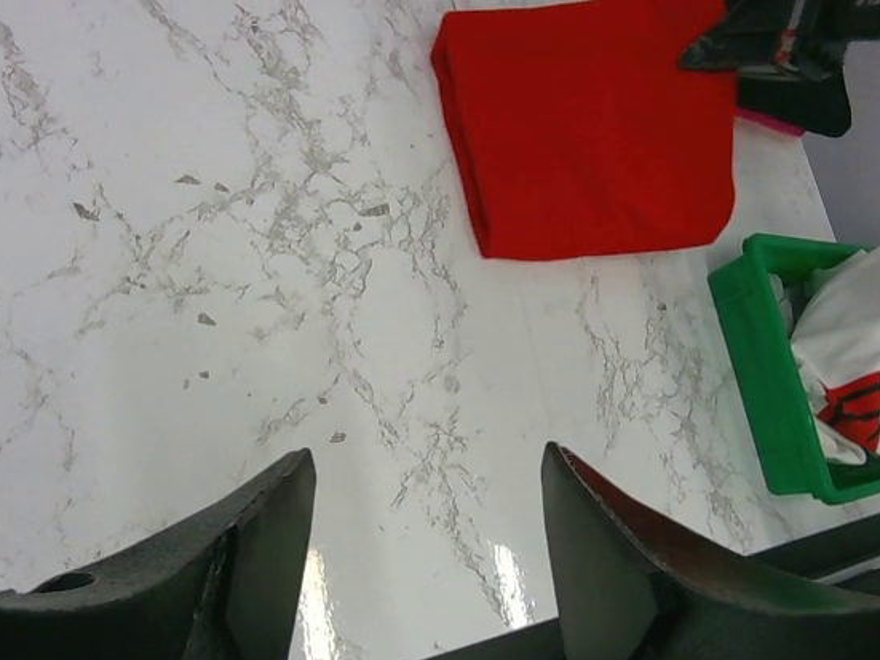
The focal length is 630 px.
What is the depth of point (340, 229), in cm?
42.6
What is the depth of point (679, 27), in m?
0.483
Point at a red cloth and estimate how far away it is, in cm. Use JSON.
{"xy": [591, 147], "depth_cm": 49.3}
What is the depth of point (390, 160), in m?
0.462
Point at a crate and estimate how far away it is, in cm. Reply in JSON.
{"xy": [794, 464], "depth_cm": 54.0}
